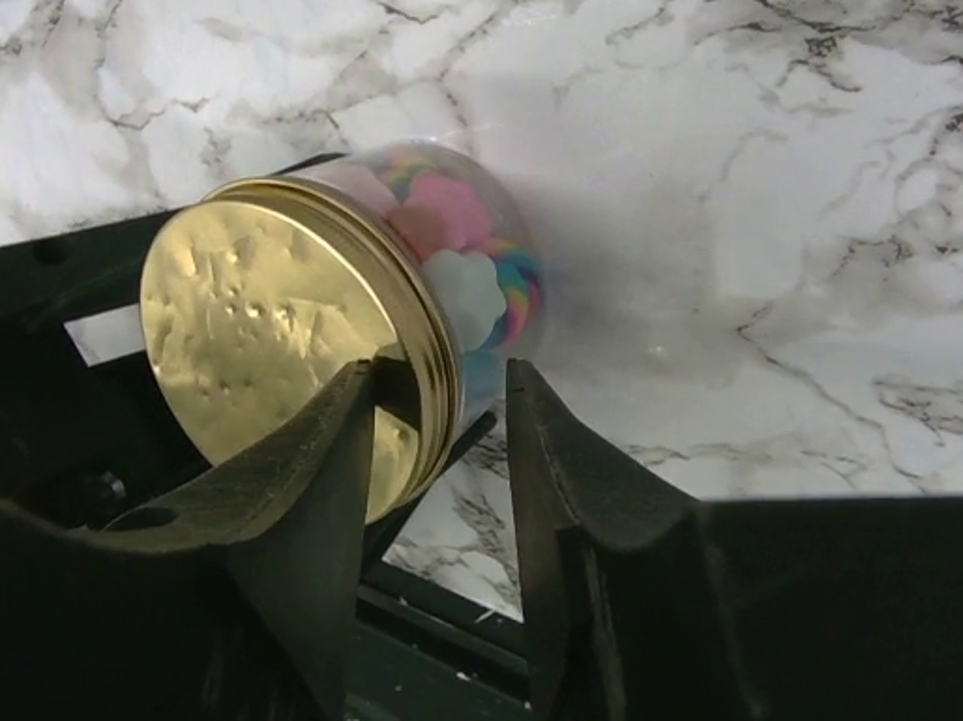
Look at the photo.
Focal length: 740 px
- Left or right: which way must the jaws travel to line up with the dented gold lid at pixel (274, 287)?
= left
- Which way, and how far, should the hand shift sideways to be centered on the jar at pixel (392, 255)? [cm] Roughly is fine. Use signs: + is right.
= -1
